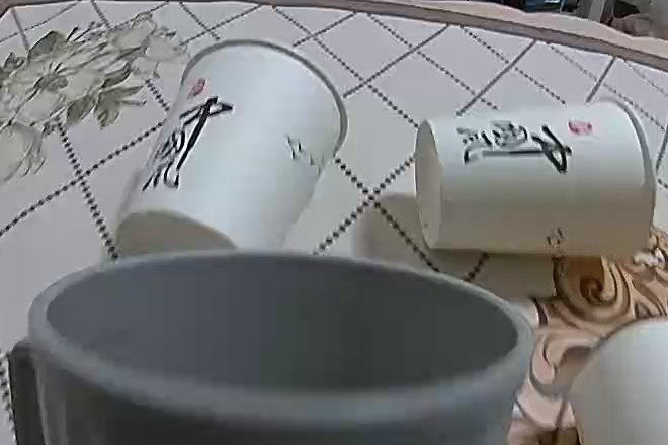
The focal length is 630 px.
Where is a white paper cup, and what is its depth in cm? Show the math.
Pixel: (256, 121)
Endpoints: (163, 133), (307, 200)
Apparent size = √((307 - 163)² + (200 - 133)²) = 159 px
Actual size ≈ 5.8 cm
Distance = focal length · actual size / apparent size = 630 · 5.8 / 159 = 23.0 cm
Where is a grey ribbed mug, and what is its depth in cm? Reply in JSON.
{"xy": [278, 441], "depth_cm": 7.2}
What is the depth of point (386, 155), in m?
0.306
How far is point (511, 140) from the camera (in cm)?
22.2
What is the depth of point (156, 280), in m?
0.117
